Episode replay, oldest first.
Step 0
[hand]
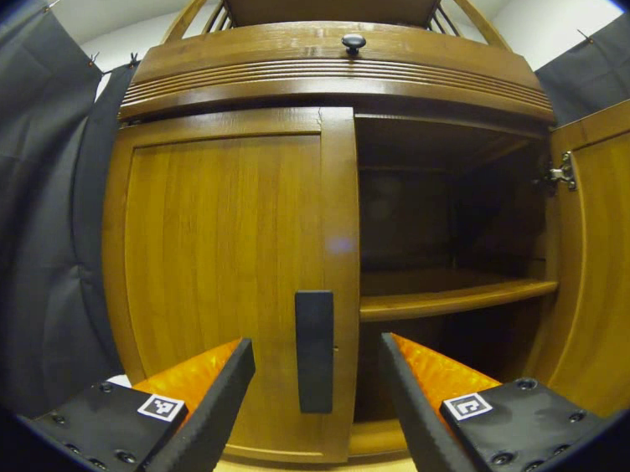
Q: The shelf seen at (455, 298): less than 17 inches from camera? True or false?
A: true
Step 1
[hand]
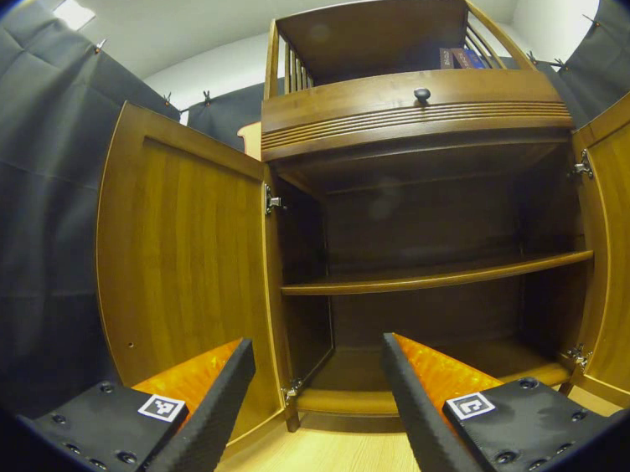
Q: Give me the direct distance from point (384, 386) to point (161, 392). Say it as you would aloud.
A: twenty-one inches
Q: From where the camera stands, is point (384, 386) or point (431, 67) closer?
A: point (384, 386)
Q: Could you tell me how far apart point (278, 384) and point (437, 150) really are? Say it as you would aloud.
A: twenty inches
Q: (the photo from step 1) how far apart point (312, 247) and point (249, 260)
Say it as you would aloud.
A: eleven inches
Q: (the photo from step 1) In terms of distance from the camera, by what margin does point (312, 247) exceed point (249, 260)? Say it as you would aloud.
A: eleven inches
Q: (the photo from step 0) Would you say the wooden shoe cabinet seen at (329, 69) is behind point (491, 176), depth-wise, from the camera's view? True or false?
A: false
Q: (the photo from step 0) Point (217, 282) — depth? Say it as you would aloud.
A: nine inches
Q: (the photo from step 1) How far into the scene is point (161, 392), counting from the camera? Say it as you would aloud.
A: three inches
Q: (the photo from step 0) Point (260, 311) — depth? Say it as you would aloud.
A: nine inches
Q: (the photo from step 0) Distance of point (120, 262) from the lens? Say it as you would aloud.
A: nine inches
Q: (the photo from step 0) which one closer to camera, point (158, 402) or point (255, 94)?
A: point (158, 402)
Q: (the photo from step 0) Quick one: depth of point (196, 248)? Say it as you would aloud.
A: nine inches
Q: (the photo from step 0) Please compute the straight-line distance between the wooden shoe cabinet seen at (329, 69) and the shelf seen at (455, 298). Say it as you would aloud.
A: twelve inches
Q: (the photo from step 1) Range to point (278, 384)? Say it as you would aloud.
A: fifteen inches
